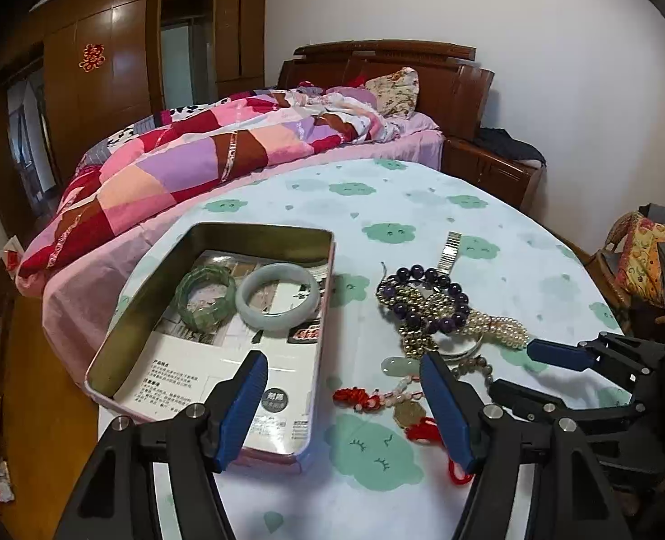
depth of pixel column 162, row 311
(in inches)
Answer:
8.5in
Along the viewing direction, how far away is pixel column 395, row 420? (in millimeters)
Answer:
163mm
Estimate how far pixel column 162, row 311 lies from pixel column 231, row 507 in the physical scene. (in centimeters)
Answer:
17.4cm
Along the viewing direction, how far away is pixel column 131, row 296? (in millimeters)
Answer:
235mm
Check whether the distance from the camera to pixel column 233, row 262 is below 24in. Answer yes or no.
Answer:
Yes
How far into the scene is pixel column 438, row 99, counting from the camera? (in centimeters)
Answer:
134.8cm
